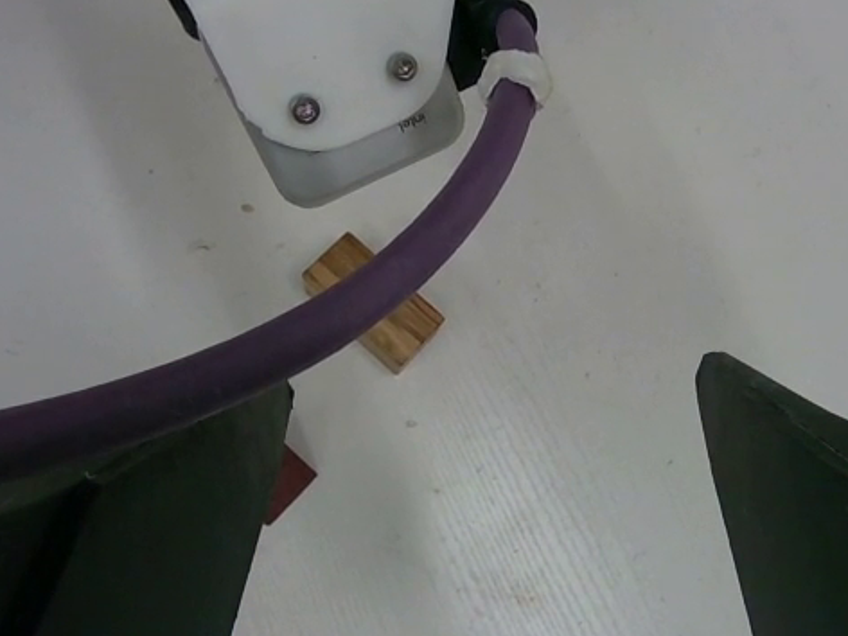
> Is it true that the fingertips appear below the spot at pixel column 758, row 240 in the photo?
yes
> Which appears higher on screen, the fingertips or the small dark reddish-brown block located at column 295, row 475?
the fingertips
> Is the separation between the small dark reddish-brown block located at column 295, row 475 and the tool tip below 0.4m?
yes
